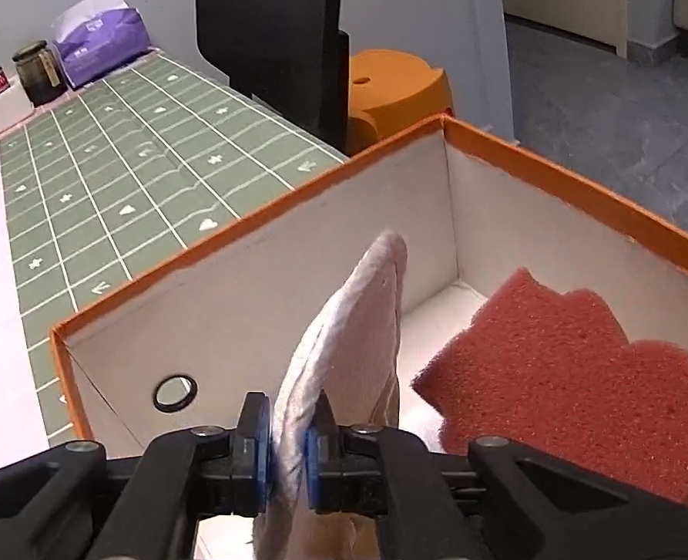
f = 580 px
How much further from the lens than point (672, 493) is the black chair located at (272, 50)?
50.8 cm.

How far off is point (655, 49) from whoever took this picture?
198.1 cm.

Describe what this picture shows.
A black gripper holds a pale cloth over an open, orange-edged box containing a red sponge, beside a table with a green checked cover.

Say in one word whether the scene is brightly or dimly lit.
Brightly

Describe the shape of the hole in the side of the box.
Round, like a ring

